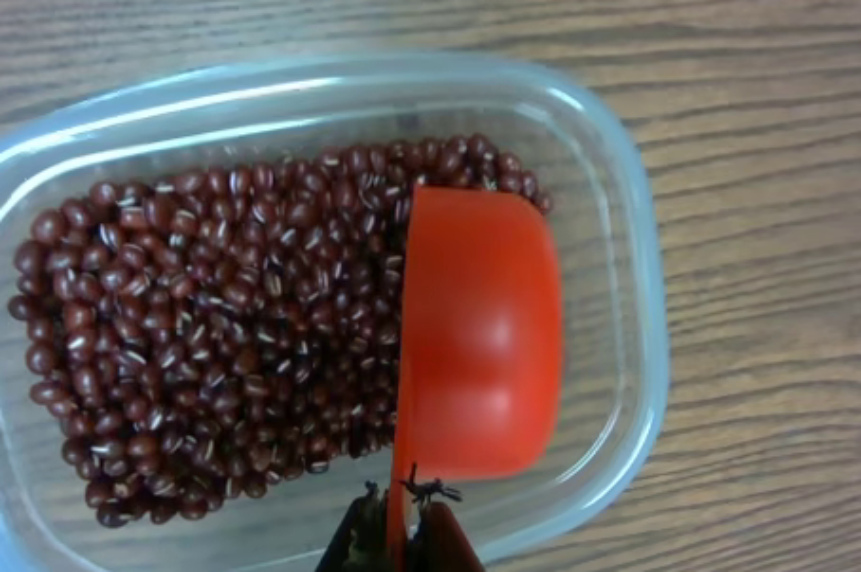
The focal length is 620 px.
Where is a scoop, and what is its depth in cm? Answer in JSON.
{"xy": [482, 345], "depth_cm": 10.6}
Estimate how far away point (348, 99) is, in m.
0.127
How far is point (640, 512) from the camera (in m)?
0.237
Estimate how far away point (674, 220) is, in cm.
22.4
